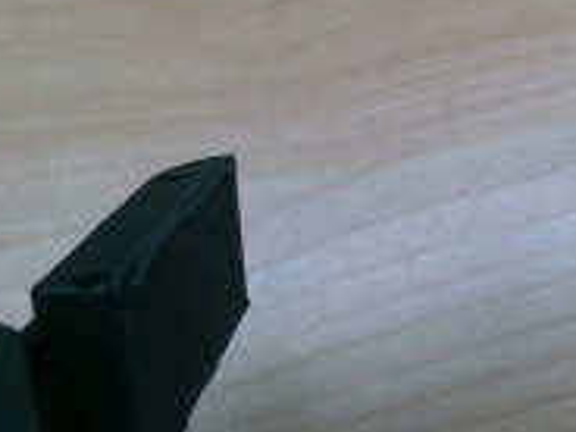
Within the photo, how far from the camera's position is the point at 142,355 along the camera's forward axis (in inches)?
2.95

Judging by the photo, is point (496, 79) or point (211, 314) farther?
point (496, 79)

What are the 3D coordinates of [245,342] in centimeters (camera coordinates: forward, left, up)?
(12.9, 0.7, -2.3)

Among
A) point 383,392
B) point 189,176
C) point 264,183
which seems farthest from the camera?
point 264,183

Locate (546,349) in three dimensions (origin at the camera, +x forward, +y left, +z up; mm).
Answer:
(122, -48, -25)

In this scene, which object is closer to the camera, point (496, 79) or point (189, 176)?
point (189, 176)

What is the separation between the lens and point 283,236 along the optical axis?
0.450 feet

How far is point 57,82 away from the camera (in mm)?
157

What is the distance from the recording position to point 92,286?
72mm

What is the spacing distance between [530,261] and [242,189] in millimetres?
60

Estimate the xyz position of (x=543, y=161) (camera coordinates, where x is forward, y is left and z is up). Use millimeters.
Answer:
(139, -55, 12)

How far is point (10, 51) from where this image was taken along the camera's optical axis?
0.533 ft

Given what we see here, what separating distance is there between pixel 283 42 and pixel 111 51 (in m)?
0.038

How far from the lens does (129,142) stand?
0.149 m

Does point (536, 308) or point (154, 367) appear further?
point (536, 308)

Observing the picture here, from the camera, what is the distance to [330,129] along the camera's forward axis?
0.147 metres

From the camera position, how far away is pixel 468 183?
13.9 centimetres

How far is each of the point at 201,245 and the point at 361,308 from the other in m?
0.050

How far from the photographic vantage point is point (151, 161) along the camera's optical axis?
14.7cm

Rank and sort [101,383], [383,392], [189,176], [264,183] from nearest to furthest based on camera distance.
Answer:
[101,383]
[189,176]
[383,392]
[264,183]

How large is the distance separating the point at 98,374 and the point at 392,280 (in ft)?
0.227

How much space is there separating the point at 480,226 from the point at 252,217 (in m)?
0.046

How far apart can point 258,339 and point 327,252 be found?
21 millimetres
